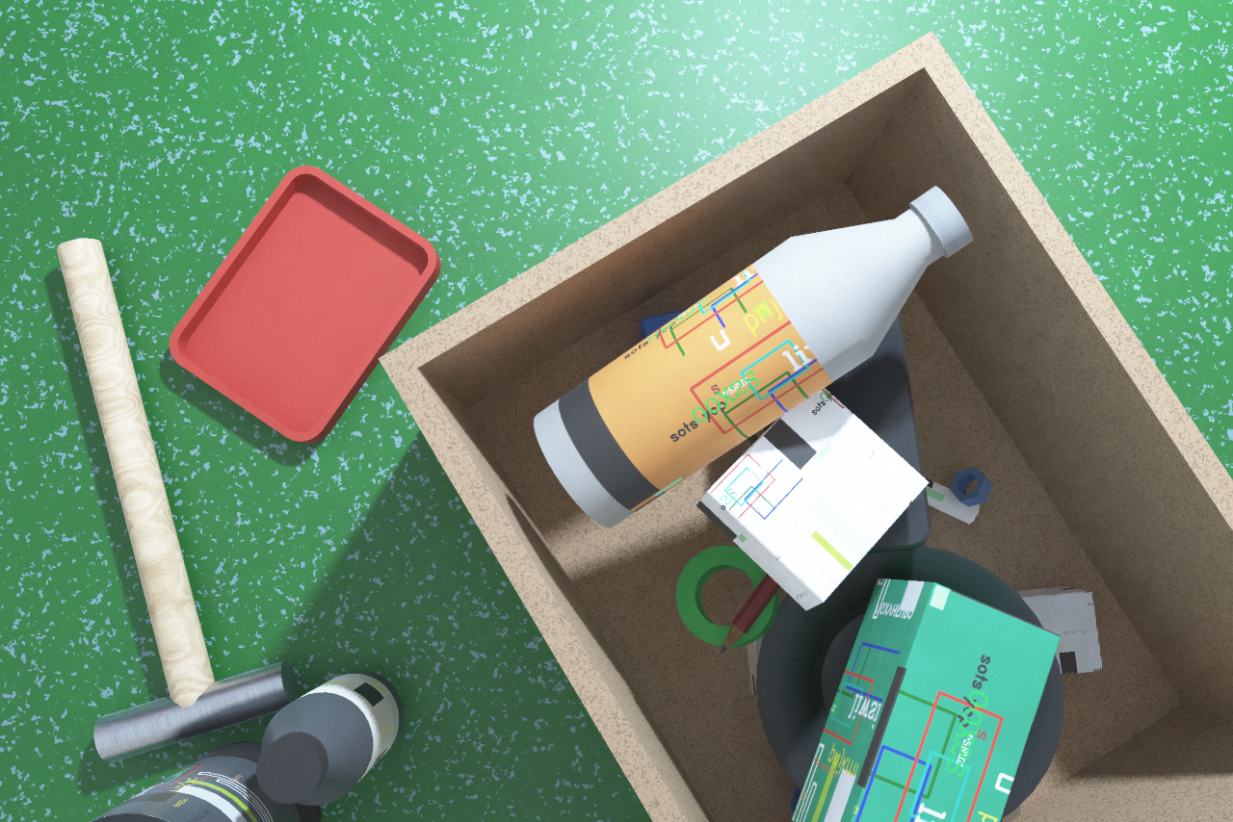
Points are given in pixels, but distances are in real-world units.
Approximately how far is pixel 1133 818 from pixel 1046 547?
0.159 metres

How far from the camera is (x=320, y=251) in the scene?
649 millimetres

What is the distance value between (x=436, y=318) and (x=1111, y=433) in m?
0.386

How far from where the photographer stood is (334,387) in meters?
0.641

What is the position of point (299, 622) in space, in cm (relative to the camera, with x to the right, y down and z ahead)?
(-19.0, 12.7, 62.8)

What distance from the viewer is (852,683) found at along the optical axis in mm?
506

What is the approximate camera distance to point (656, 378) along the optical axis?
0.472 metres

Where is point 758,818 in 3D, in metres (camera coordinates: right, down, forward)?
(0.083, 0.240, 0.615)

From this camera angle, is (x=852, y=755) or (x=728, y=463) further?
(x=728, y=463)

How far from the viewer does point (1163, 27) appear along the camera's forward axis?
0.672 metres

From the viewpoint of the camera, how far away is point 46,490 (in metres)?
0.636

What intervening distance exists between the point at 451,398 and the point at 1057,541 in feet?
1.222

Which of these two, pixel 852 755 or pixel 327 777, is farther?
pixel 327 777

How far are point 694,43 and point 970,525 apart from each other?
0.347 meters

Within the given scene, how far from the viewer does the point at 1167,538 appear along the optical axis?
0.528 metres

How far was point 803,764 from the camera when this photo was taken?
1.820 feet

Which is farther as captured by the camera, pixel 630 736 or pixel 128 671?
pixel 128 671

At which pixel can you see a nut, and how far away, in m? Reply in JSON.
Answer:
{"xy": [963, 483], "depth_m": 0.620}
